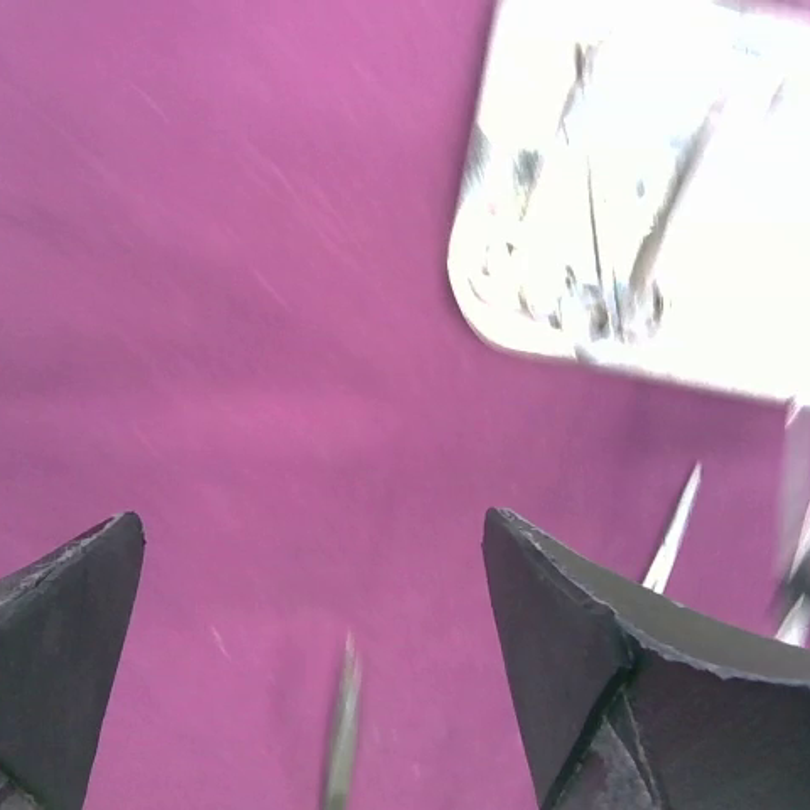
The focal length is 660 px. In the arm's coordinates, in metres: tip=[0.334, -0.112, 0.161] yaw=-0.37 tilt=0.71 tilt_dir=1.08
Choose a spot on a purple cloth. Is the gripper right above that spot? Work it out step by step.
Purple cloth: pixel (210, 338)
Going straight down, the gripper lands at: (291, 422)
Error right in the picture ≈ -0.034 m
Error up in the picture ≈ 0.036 m
Picture right, in the arm's axes = (cos(yaw), sin(yaw)) = (cos(-0.37), sin(-0.37)) = (0.932, -0.362)
Picture up, in the arm's axes = (-sin(yaw), cos(yaw)) = (0.362, 0.932)
Move = error right × picture right + error up × picture up = -0.034 × (0.932, -0.362) + 0.036 × (0.362, 0.932) = (-0.019, 0.046) m
Goal = tip + move = (0.334, -0.112) + (-0.019, 0.046) = (0.315, -0.066) m
Distance to move = √((-0.019)² + 0.046²) = 0.050 m
Lined up (within 0.02 m)? 0.050 ≥ 0.02, so no
